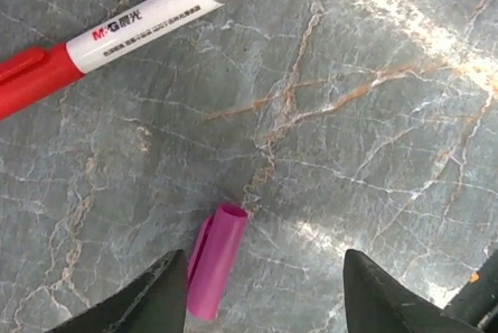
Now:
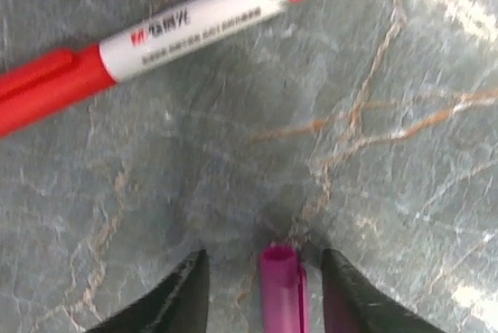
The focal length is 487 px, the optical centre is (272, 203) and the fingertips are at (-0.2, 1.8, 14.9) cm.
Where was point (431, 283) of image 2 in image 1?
[371, 240]
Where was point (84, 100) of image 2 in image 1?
[55, 92]
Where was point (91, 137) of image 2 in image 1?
[62, 126]
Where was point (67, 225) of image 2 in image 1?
[45, 209]
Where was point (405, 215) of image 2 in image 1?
[342, 180]
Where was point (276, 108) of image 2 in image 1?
[222, 91]
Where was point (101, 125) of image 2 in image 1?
[71, 114]
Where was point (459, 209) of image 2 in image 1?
[387, 171]
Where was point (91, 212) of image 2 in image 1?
[65, 195]
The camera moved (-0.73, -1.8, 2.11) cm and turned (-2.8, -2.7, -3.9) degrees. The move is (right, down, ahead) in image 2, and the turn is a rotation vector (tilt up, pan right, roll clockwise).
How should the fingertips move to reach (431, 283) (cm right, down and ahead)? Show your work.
Same point in image 1: (371, 240)
Lens distortion: small
Without the rotation = (371, 240) rotated by (2.8, 2.7, 3.9) degrees = (393, 224)
Disparity in y = 224 - 283 = -59 px
Pixels from centre = 224 - 203 = 21 px
Depth = (focal length × move down - pixels from centre × move ahead) / disparity = (487 × (-1.8) - 21 × 2.11) / (-59) = (-876.6 - 44.31) / (-59) = -920.91 / (-59) = 15.6 cm
Right of the camera = (x - centre x) × depth / focal length = (431 - 272) × 15.6 / 487 = 5.1 cm
Down from the camera = (y - centre y) × depth / focal length = (283 - 203) × 15.6 / 487 = 2.6 cm
From the fingertips = (right, down, depth) - fingertips = (5.1, 2.6, 15.6) - (-0.2, 1.8, 14.9) = (5.3, 0.8, 0.7) cm
Between the fingers? no
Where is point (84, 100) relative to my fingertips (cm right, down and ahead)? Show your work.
Same point in image 1: (55, 92)
Lens distortion: small
Without the rotation = (55, 92) rotated by (2.8, 2.7, 3.9) degrees = (88, 55)
Disparity in y = 55 - 100 = -45 px
Pixels from centre = 55 - 203 = -148 px
Depth = (focal length × move down - pixels from centre × move ahead) / disparity = (487 × (-1.8) - (-148) × 2.11) / (-45) = (-876.6 - (-312.28)) / (-45) = -564.32 / (-45) = 12.5 cm
Right of the camera = (x - centre x) × depth / focal length = (84 - 272) × 12.5 / 487 = -4.8 cm
Down from the camera = (y - centre y) × depth / focal length = (100 - 203) × 12.5 / 487 = -2.6 cm
From the fingertips = (right, down, depth) - fingertips = (-4.8, -2.6, 12.5) - (-0.2, 1.8, 14.9) = (-4.6, -4.4, -2.4) cm
Between the fingers? no
